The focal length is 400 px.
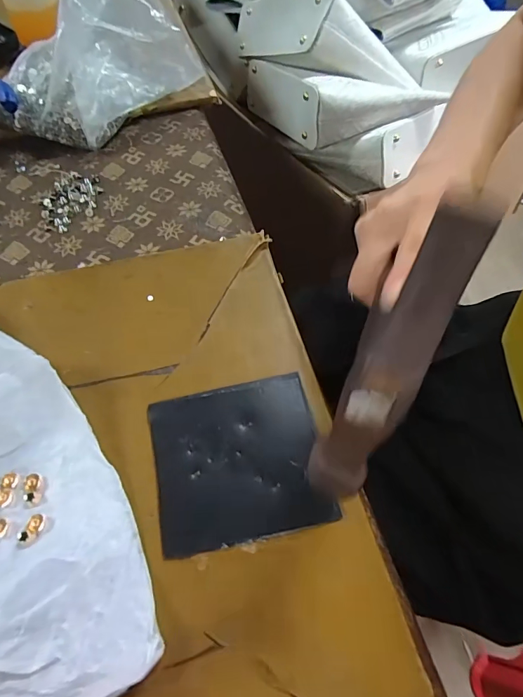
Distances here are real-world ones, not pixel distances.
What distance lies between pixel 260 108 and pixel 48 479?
700mm

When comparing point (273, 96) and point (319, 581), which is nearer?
point (319, 581)

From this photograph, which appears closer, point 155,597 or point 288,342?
point 155,597

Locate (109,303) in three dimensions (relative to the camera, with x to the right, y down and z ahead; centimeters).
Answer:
(-12.5, -3.8, 32.9)

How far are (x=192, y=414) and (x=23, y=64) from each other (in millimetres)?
444

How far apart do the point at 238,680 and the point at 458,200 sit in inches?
9.81

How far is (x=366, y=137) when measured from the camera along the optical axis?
0.595m

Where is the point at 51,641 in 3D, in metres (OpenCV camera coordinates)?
(-0.112, 0.155, 0.227)

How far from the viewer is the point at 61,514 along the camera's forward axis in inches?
9.98

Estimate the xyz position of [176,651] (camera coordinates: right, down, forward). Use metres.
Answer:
(-0.045, 0.159, 0.226)

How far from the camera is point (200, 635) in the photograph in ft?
0.751

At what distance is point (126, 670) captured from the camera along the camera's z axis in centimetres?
21.4

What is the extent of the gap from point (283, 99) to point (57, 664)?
2.362 feet

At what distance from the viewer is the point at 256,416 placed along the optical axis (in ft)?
0.928

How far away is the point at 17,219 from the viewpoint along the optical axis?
382 millimetres

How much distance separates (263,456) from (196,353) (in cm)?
9.3

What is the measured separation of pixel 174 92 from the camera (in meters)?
0.445

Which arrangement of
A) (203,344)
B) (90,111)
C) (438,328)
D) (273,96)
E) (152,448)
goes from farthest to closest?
(273,96)
(90,111)
(203,344)
(152,448)
(438,328)

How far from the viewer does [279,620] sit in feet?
0.756

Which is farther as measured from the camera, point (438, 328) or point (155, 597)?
point (155, 597)

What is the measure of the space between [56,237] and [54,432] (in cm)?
19.8

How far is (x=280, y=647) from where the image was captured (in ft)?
0.736

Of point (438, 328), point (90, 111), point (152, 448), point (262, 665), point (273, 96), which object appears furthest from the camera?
point (273, 96)
